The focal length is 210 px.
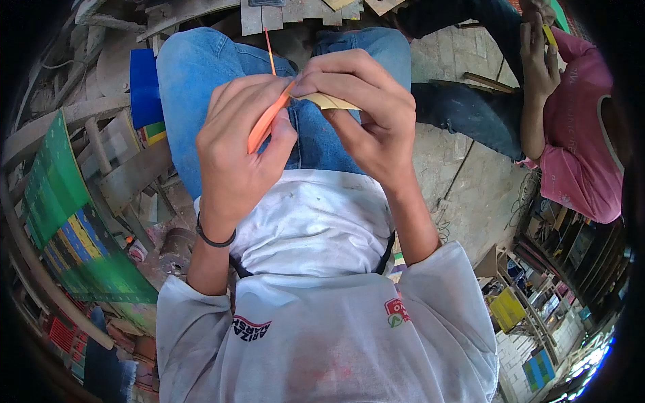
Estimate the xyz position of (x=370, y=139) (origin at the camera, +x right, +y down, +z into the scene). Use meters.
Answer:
(0.034, -0.045, 0.143)

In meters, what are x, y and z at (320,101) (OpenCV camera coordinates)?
(-0.001, -0.059, 0.114)

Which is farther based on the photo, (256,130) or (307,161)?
(307,161)

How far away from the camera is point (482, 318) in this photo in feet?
0.553

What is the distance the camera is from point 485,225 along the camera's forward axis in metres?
1.385

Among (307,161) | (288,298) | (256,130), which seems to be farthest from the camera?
(307,161)

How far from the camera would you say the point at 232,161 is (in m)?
0.120

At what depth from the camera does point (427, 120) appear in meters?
0.442

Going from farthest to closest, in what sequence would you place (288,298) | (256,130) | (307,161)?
(307,161), (288,298), (256,130)

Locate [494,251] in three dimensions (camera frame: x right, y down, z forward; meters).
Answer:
(1.799, 0.506, 1.590)

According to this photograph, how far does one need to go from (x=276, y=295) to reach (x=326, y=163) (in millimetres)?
192

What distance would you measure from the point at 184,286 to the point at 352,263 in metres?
0.244

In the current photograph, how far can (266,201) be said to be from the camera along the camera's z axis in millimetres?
266

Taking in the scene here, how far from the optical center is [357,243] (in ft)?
1.001

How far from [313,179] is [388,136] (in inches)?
6.29

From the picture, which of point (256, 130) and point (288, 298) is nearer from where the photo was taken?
point (256, 130)

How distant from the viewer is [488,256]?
5.591ft

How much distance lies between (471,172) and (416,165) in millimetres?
465

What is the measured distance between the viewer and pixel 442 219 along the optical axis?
1216mm

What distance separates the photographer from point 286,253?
285 mm

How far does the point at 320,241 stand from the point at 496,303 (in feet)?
7.150

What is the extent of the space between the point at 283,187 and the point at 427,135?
0.900 meters
